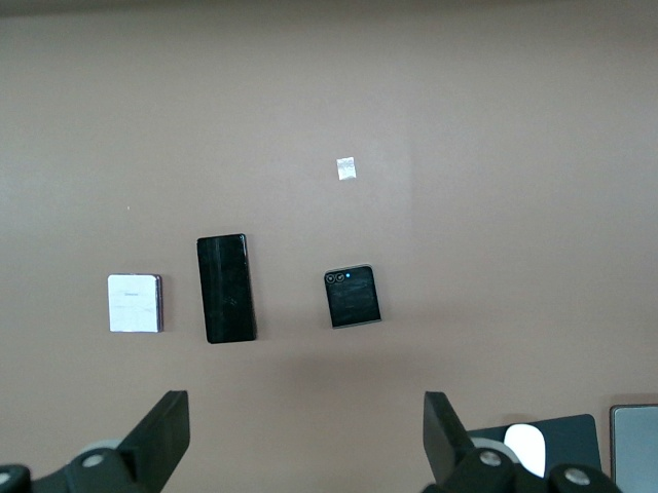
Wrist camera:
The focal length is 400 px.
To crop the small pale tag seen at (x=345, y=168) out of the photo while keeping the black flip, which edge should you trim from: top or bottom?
top
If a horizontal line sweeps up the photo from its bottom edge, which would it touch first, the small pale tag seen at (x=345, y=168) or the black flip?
the black flip
